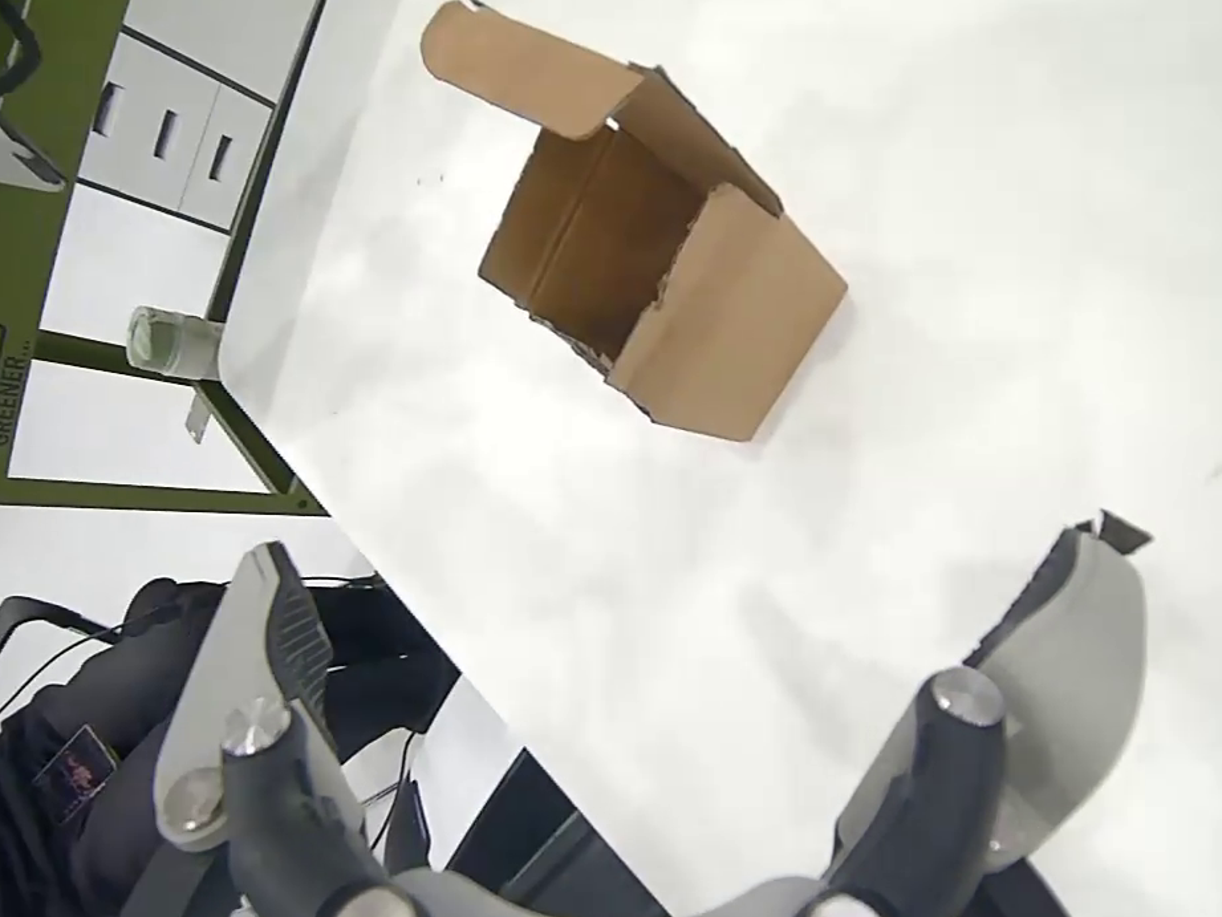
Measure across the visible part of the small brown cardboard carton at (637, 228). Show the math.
Physical size ≈ 17.1 cm
Opposite edges: (420, 48), (799, 363)
Size in the image = √((799 − 420)² + (363 − 48)²) = 493 px
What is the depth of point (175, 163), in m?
1.551
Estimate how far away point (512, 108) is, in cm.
15.0
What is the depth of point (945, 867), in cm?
6.2
